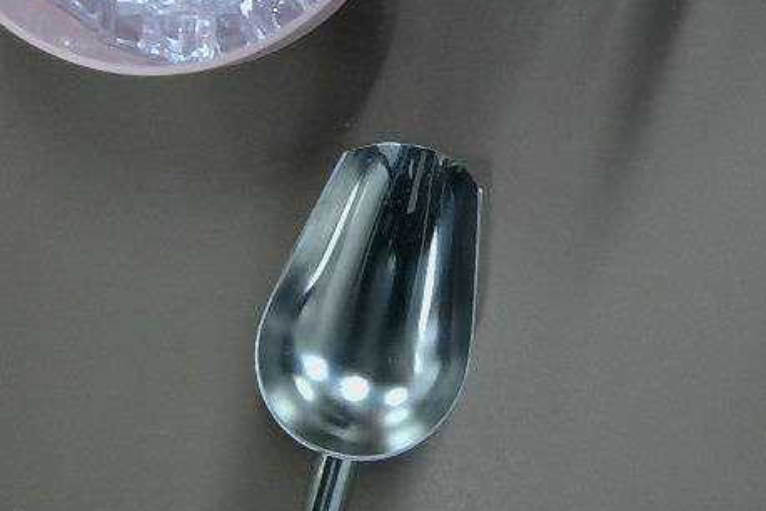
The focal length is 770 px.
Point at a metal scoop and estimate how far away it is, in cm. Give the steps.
Position in the image: (367, 321)
Opposite edges: (255, 356), (459, 390)
Apparent size = sqrt((459 - 255)^2 + (390 - 356)^2) = 207 px
True size: about 9.6 cm
Depth = focal length * true size / apparent size = 770 * 9.6 / 207 = 35.7 cm
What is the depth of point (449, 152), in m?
0.39
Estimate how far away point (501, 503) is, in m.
0.39
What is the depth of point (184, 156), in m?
0.40
